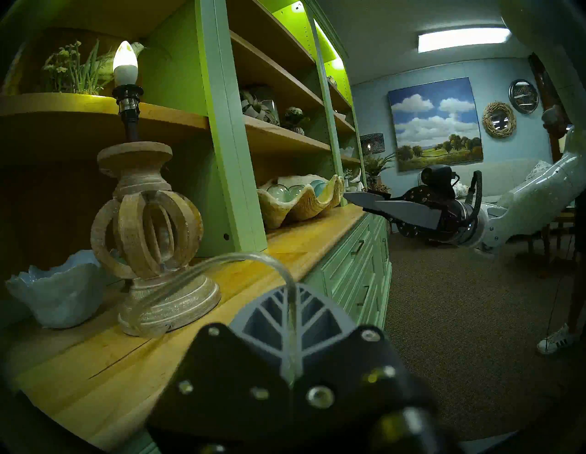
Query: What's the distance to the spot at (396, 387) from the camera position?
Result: About 5.1 centimeters.
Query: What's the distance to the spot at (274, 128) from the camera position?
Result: About 70.6 centimeters.
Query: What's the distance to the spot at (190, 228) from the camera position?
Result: About 26.2 centimeters.
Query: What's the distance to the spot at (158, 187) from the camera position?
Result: About 26.5 centimeters.
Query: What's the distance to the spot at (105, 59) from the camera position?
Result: About 35.1 centimeters.
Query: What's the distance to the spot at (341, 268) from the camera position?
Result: About 67.4 centimeters.
